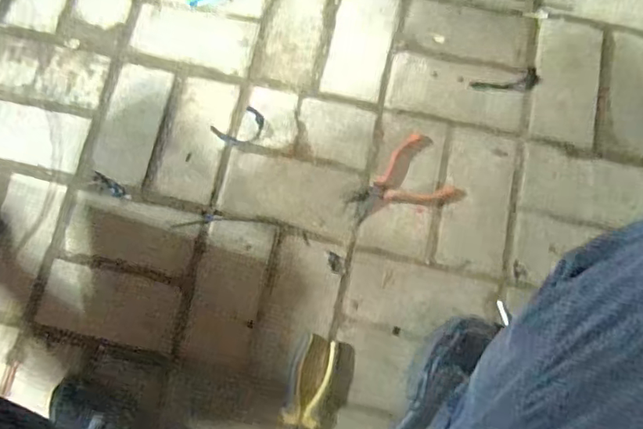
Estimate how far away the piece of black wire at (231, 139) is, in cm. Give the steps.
Opposite edges: (220, 139), (263, 116)
Actual size parallel to the image plane ≈ 7.0 cm
Size in pixels = √((263 - 220)² + (139 - 116)²) = 49 px
Focal length ≈ 530 px
Depth = focal length × actual size / size in pixels = 530 × 7.0 / 49 = 75.7 cm
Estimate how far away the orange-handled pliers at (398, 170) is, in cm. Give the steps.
Opposite edges: (345, 200), (432, 142)
Actual size parallel to the image plane ≈ 14.2 cm
Size in pixels = √((432 - 345)² + (200 - 142)²) = 105 px
Depth = focal length × actual size / size in pixels = 530 × 14.2 / 105 = 71.7 cm
